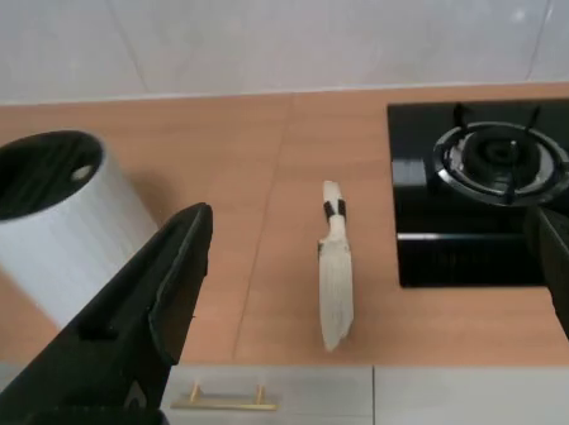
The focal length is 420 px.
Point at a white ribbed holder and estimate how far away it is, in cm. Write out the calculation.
Position in the image: (61, 248)
Endpoints: (1, 270), (110, 157)
Apparent span = sqrt((110 - 1)**2 + (270 - 157)**2) = 157 px
Actual span ~ 14.2 cm
Distance from the camera = focal length * actual span / apparent span = 420 * 14.2 / 157 = 38.0 cm
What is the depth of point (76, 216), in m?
0.40
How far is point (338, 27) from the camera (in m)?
0.76
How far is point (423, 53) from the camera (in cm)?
79.6
